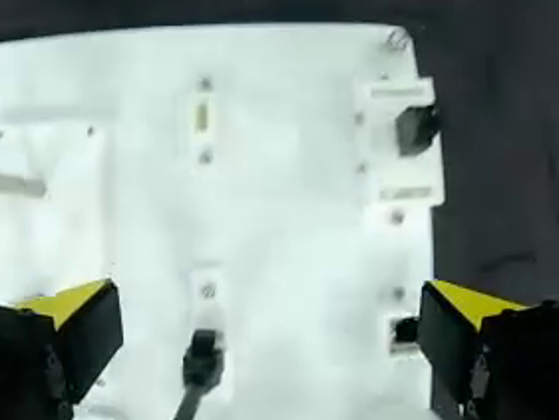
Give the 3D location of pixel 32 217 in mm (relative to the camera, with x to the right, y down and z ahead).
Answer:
(-109, 7, 165)

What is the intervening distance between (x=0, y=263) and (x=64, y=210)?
4.5cm

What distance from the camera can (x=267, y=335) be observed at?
0.563ft

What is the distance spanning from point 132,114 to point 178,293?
0.260 ft

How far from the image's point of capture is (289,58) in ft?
0.58

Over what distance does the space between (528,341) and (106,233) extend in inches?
6.21

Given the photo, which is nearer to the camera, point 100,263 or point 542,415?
point 542,415

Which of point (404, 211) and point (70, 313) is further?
point (404, 211)

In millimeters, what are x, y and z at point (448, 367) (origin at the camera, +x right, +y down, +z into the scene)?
(39, 39, 90)

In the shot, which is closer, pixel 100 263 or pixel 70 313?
pixel 70 313

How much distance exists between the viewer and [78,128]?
0.17 meters

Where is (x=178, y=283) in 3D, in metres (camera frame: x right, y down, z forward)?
(-0.042, 0.031, 0.171)

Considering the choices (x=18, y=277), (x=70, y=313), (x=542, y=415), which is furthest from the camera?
(x=18, y=277)

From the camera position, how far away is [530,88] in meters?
0.18

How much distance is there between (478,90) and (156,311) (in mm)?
180

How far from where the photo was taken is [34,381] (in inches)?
2.47

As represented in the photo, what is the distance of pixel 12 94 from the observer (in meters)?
0.17

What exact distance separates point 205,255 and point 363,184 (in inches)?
2.75

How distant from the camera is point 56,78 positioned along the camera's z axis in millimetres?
172

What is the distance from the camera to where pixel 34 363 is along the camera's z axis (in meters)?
0.06

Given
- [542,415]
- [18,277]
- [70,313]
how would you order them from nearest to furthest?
[542,415], [70,313], [18,277]

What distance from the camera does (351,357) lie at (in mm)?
172

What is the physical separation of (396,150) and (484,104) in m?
0.07
